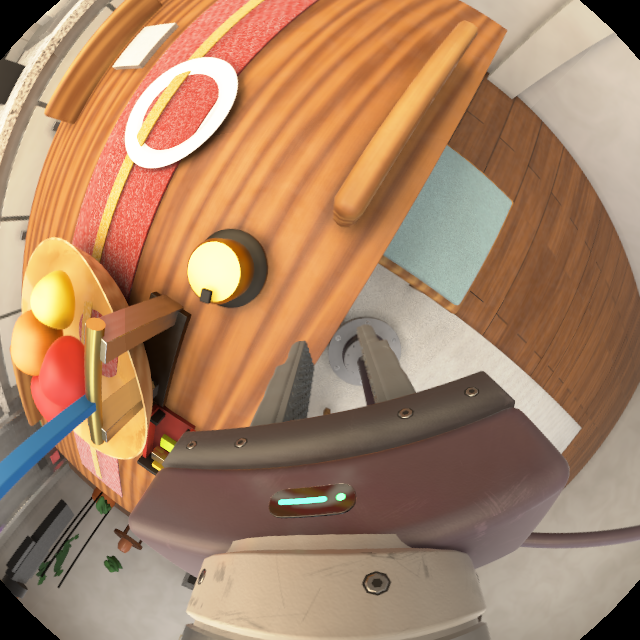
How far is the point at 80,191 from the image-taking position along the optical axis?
0.34m

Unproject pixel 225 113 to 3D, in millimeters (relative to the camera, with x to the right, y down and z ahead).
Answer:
(-157, -343, 290)

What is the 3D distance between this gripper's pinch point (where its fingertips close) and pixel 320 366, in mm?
1074

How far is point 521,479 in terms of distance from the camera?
0.03 m

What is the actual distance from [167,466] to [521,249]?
62.05 inches

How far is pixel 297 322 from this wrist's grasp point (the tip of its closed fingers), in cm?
22.1

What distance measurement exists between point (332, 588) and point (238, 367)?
17.25 inches

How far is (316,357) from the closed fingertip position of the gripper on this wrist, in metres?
0.23

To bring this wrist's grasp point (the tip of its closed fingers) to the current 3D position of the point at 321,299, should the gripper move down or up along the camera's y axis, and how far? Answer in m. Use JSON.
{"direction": "up", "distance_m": 0.053}

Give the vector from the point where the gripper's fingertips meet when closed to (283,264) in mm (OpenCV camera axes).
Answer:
(-68, -107, 191)

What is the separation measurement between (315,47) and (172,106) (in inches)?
11.45

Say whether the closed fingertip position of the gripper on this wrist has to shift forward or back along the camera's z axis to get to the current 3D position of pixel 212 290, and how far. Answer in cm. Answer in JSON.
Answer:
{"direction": "forward", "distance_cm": 13.7}

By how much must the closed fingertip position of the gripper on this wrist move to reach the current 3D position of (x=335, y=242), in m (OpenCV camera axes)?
(0.012, -0.138, 0.178)

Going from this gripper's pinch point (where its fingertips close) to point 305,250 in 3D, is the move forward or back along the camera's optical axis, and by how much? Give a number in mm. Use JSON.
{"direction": "forward", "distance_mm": 184}

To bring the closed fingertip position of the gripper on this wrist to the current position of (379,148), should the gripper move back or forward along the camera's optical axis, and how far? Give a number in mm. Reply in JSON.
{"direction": "forward", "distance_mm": 33}

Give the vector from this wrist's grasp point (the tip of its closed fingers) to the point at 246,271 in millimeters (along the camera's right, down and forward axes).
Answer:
(-111, -87, 139)

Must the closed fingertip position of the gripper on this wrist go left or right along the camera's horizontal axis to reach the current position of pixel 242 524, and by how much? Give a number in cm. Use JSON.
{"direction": "left", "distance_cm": 2.8}

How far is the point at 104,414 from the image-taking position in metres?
0.29

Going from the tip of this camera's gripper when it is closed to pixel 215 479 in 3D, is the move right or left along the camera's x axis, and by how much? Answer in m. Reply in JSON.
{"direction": "left", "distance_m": 0.039}

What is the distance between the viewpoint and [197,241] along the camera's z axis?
370 millimetres
